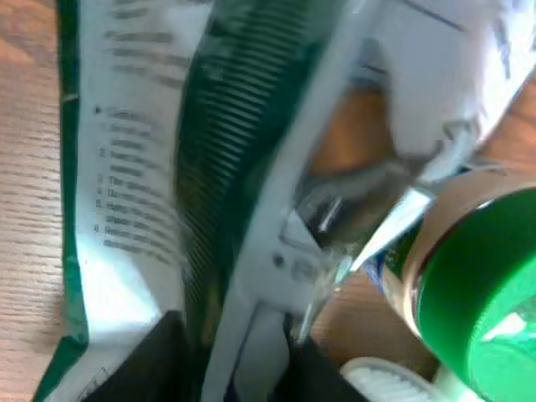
**What distance along the pointing axis separates the jaws from the green-lidded jar at (480, 277) (centimeters)?**
about 0.7 cm

**How far must the arm move sideways so the gripper is aligned with the green-lidded jar at (480, 277) (centimeters)?**
6.8 cm to the right

**In image space from the wrist cam, does the gripper go up or down toward the green-lidded jar at (480, 277)?**
up

